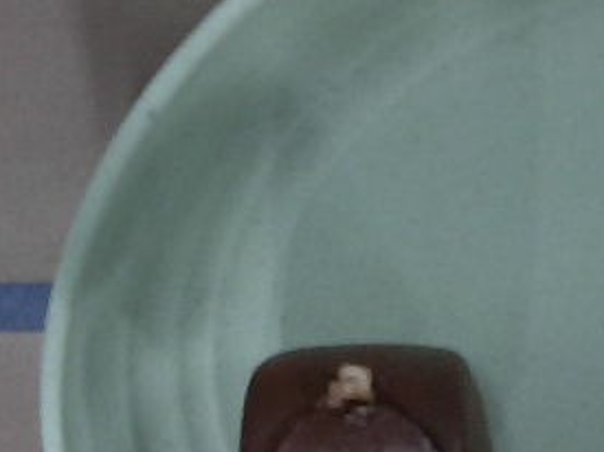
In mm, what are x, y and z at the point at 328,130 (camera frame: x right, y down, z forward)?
(4, -14, 151)

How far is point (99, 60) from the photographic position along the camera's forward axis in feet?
0.504

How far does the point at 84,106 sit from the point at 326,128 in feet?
0.126

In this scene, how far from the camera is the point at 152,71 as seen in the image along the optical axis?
0.504 ft

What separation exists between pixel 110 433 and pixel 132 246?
34 millimetres

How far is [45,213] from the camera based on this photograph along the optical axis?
167 millimetres

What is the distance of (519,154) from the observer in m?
0.152

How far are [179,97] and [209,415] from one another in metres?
0.067

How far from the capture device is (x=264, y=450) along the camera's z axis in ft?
0.451

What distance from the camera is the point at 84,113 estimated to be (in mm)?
158

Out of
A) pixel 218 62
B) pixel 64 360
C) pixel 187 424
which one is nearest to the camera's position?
pixel 218 62

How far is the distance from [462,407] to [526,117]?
43 millimetres

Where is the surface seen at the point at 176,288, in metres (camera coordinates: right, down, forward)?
(-0.020, 0.010, 0.161)

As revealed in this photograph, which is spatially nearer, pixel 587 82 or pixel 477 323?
pixel 587 82

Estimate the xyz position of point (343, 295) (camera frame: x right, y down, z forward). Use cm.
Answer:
(0.7, 1.1, 16.6)

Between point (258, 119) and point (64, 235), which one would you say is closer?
point (258, 119)

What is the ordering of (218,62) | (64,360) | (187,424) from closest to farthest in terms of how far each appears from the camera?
(218,62) < (64,360) < (187,424)

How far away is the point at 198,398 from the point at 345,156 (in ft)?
0.164

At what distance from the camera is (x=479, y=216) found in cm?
15.8

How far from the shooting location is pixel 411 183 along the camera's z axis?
0.511ft

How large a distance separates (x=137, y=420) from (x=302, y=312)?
1.25 inches

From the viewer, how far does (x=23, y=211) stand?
16.8 centimetres

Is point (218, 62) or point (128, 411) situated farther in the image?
point (128, 411)
